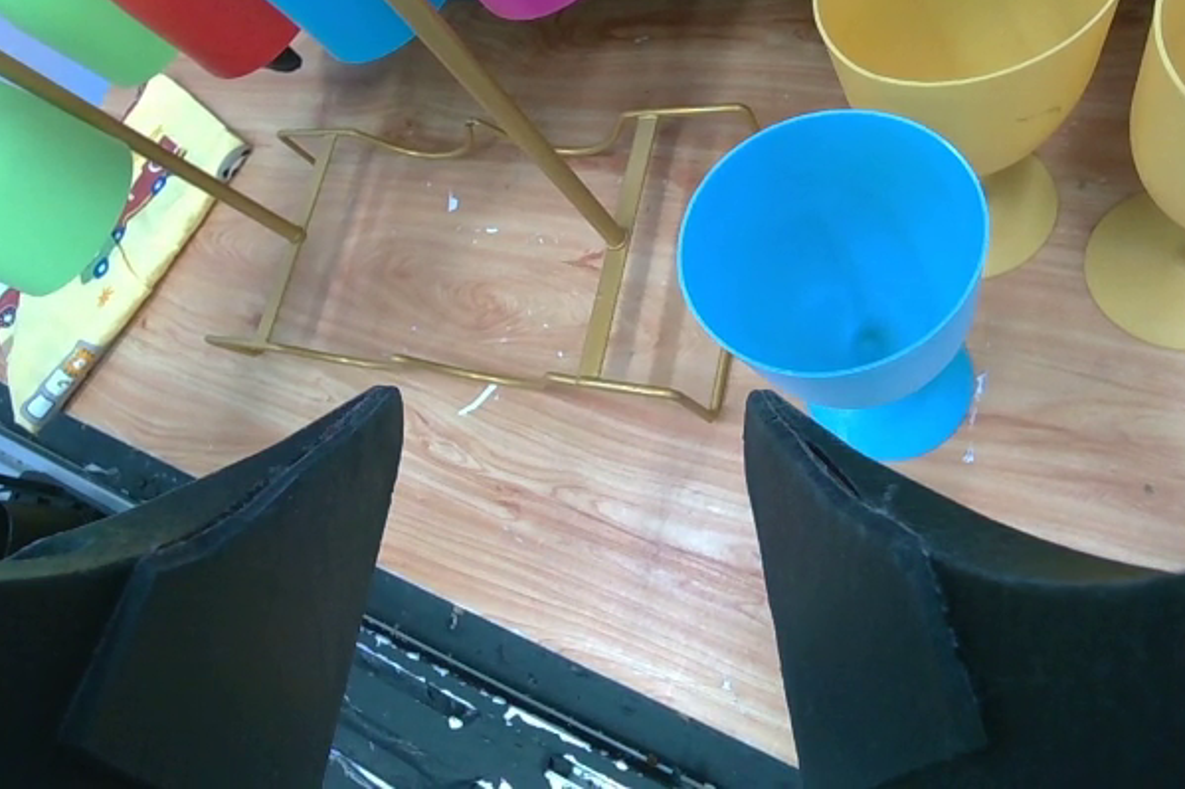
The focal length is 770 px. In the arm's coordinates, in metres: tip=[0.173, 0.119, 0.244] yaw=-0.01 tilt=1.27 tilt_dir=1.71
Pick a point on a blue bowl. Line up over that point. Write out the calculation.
Blue bowl: at (835, 234)
Where the gripper would land: (805, 522)
Offset right in the picture: about 0.039 m
Offset up in the picture: about 0.089 m
Picture right, in the arm's axes = (cos(yaw), sin(yaw)) = (cos(-0.01), sin(-0.01)) = (1.000, -0.010)
Picture up, in the arm's axes = (-sin(yaw), cos(yaw)) = (0.010, 1.000)
Move = offset right * picture right + offset up * picture up = 0.039 * (1.000, -0.010) + 0.089 * (0.010, 1.000) = (0.040, 0.089) m
Goal = tip + move = (0.173, 0.119) + (0.040, 0.089) = (0.213, 0.208) m
Length of the move = sqrt(0.040^2 + 0.089^2) = 0.098 m
Lined up to begin with (within 0.02 m)? 0.098 >= 0.02, so no
